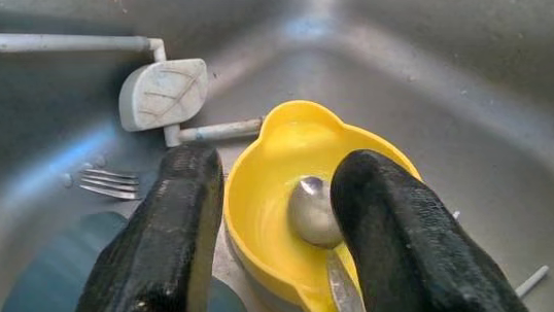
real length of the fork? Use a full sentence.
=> The longest side of the fork is approximately 4.4 cm.
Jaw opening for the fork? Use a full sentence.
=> To fit around the fork, the fingers should spread 1.8 cm.
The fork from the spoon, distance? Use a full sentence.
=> The distance from the fork to the spoon is 14.7 cm.
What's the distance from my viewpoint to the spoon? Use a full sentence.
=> From the lens, the spoon is about 24.3 cm away.
